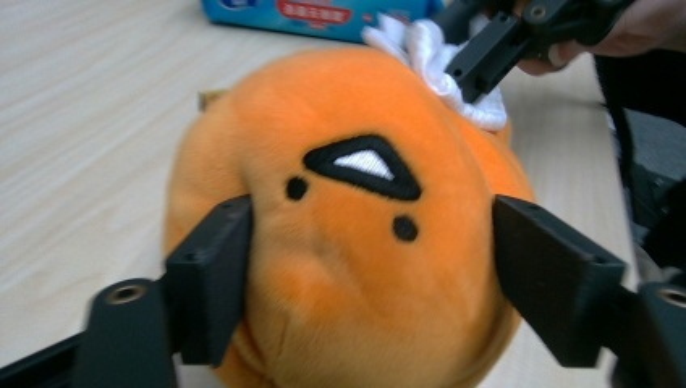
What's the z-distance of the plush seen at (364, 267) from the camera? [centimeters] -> 7.7 centimeters
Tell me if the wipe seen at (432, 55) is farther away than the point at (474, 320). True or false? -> True
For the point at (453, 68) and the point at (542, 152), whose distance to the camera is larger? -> The point at (542, 152)
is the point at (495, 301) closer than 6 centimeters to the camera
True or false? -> False
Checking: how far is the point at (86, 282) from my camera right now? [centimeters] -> 15.0 centimeters
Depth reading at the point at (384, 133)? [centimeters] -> 8.5 centimeters
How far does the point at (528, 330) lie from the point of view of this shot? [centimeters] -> 15.7 centimeters
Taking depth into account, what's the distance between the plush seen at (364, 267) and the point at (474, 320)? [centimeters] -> 2.9 centimeters
